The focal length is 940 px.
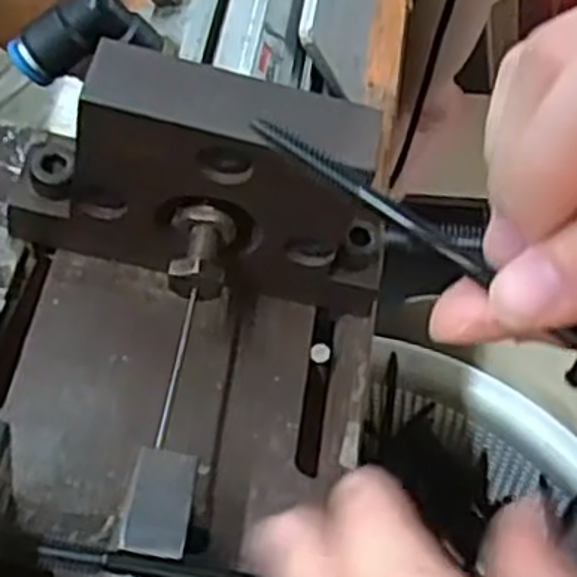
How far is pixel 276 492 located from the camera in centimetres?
25.1

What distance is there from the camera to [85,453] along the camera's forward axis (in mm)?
247

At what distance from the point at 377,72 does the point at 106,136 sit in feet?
0.54

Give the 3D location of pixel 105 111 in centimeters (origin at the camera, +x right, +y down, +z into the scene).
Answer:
(-4.1, -4.0, 21.1)

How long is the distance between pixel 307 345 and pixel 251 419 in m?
0.03

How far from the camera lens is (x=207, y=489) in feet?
0.82

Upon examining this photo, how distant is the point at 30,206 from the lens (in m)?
0.25

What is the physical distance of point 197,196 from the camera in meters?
0.24

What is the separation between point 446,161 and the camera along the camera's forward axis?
990 millimetres

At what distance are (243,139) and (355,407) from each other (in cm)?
8.9

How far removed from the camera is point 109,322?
0.26m

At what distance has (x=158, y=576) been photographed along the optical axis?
207mm

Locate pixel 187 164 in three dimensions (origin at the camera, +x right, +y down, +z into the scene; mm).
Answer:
(-24, -30, 226)

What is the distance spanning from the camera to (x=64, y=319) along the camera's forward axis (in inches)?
10.28

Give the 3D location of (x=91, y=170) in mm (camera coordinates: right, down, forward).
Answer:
(-49, -29, 233)
